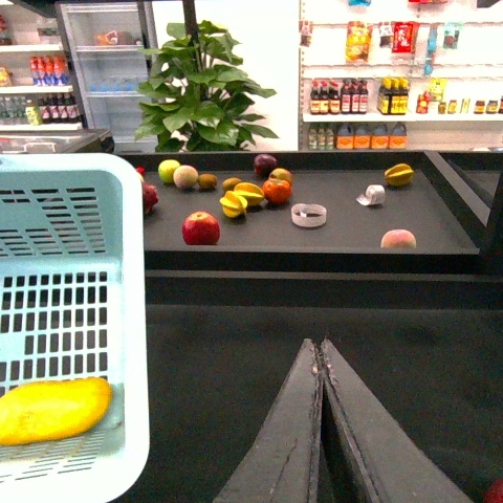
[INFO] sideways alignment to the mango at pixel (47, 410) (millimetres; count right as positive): -237
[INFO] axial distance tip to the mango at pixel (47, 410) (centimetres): 20.8
